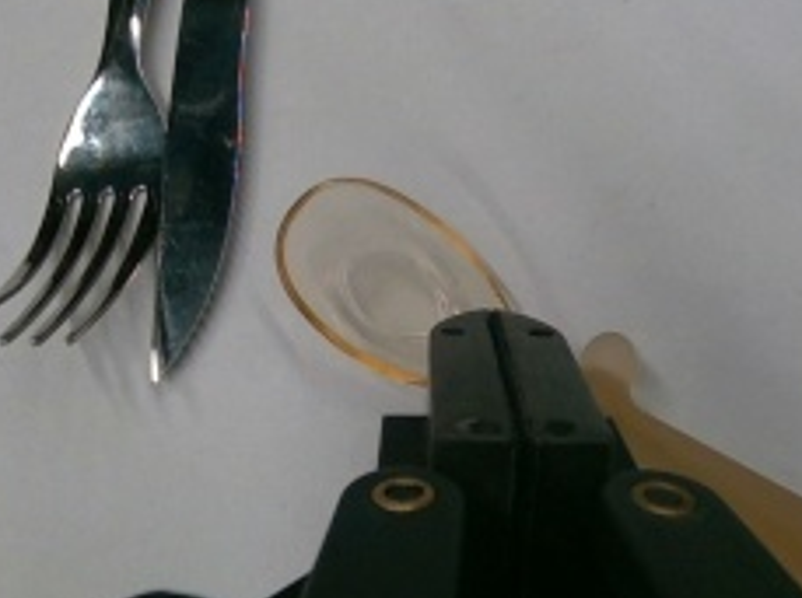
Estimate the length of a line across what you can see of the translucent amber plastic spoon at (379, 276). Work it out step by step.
Physical size ≈ 2.9 cm
Opposite edges: (322, 334), (439, 218)
Apparent size = √((439 − 322)² + (334 − 218)²) = 165 px
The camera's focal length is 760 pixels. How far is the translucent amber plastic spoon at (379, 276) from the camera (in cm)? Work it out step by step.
Distance = focal length × physical size / apparent size = 760 × 2.9 / 165 = 13.4 cm
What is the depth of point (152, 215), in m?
0.137
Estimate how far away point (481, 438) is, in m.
0.072
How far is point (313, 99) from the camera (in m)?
0.150
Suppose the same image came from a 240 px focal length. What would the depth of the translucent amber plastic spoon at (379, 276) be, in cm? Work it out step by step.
Distance = focal length × physical size / apparent size = 240 × 2.9 / 165 = 4.2 cm
